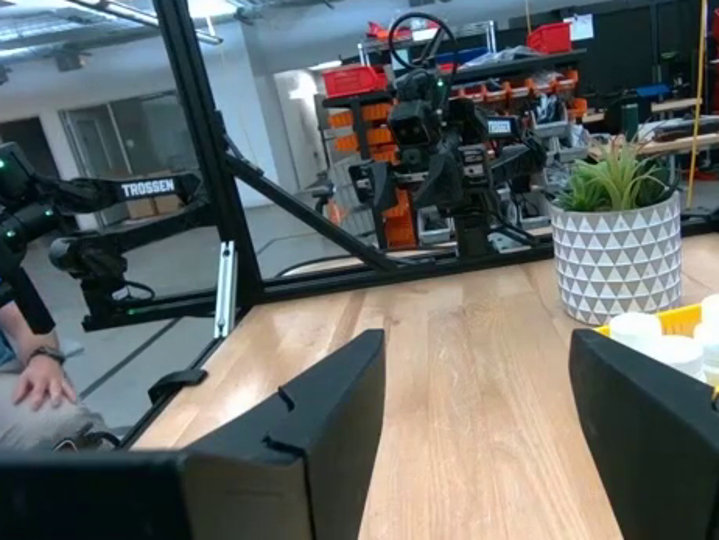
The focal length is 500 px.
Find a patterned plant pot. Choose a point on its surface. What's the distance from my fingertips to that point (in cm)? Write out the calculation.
Where the fingertips would meet: at (478, 347), depth: about 10.9 cm
Patterned plant pot: at (617, 246), depth: about 49.8 cm
Ahead = object depth - fingertip depth = 49.8 - 10.9 = 38.9 cm
Right of the fingertips: about 17.5 cm
Down from the fingertips: about -3.4 cm
Distance = sqrt(ahead^2 + right^2 + down^2) = sqrt(38.9^2 + 17.5^2 + (-3.4)^2) = 42.8 cm
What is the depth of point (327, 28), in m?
4.81
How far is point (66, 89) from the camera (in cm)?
471.1
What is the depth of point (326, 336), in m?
0.64
